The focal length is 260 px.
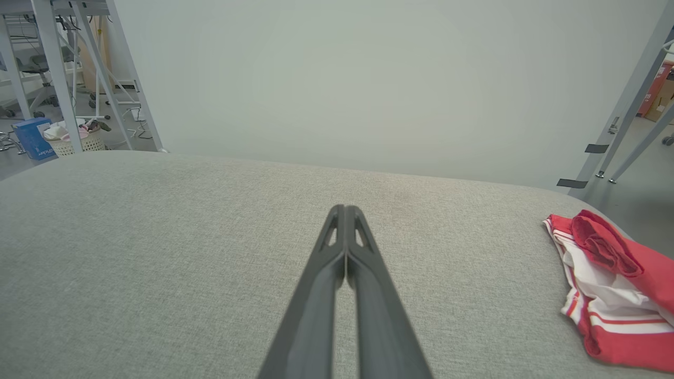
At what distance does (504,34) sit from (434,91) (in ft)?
0.53

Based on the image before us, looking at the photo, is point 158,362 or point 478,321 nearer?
point 158,362

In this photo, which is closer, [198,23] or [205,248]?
[205,248]

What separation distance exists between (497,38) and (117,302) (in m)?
0.71

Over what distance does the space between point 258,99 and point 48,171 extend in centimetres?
45.2

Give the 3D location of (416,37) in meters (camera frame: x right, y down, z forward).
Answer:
(0.167, -0.311, 0.527)

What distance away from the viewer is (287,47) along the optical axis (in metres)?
0.59

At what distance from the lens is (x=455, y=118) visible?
0.59 meters

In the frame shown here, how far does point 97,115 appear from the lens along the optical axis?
2.09 meters

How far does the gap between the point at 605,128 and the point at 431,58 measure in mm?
409

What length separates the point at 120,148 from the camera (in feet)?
5.04

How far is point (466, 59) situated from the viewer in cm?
52.8

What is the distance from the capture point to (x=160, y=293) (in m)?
0.24

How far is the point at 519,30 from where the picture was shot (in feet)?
1.58

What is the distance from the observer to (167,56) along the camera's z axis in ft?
2.21

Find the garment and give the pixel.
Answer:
(611, 285)

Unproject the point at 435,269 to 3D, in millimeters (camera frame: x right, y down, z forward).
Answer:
(105, 85, 271)

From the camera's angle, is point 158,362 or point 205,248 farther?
point 205,248
